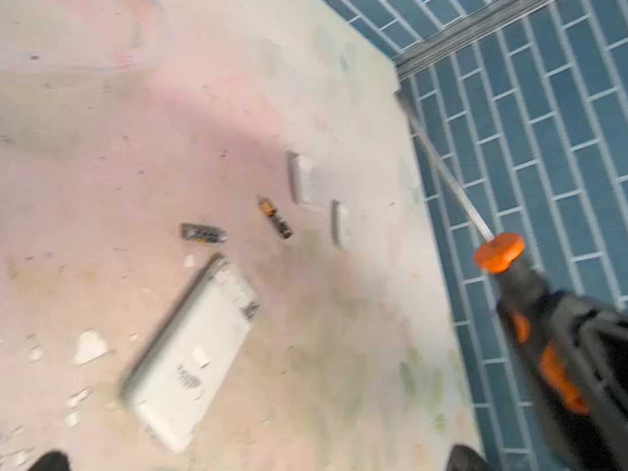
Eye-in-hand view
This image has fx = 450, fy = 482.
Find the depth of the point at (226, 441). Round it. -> 33 cm
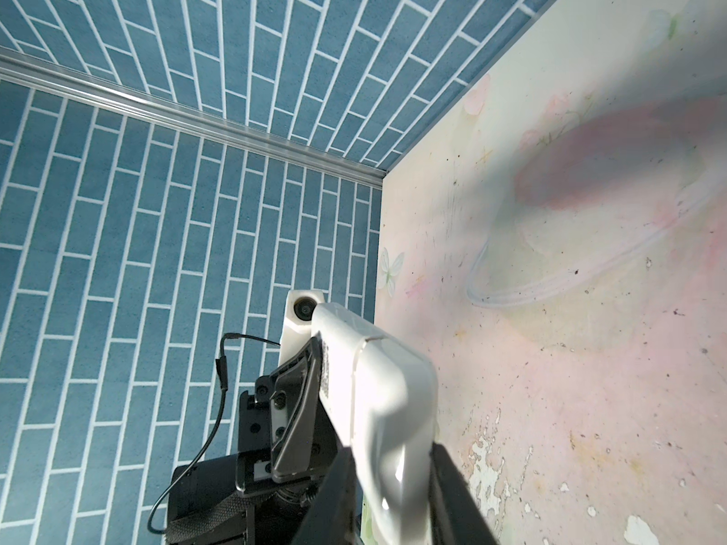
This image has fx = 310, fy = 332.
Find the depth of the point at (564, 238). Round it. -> 28 cm
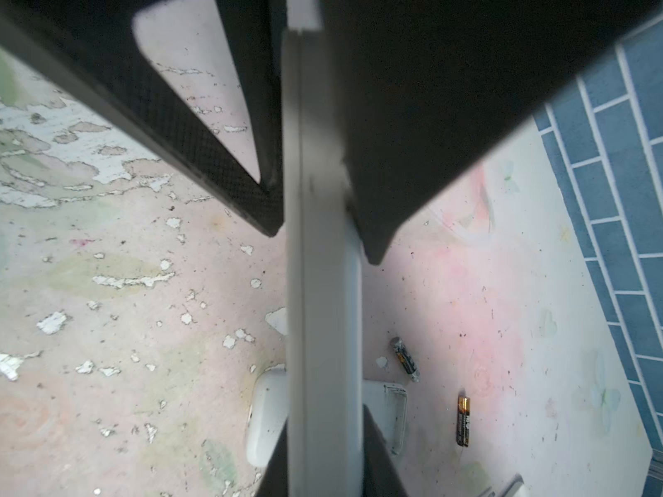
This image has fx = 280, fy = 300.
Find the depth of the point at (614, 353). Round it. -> 49 cm
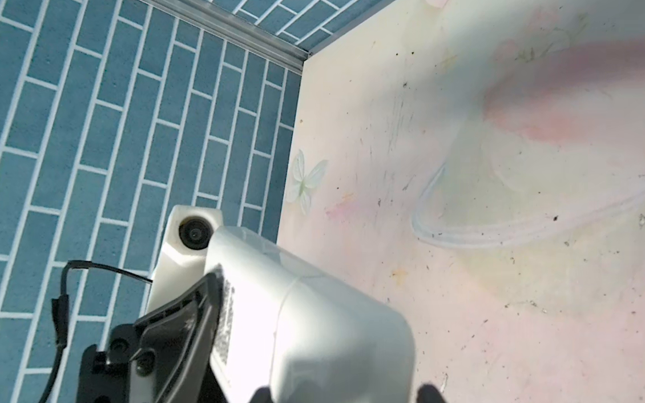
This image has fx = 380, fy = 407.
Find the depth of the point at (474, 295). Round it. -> 33 cm
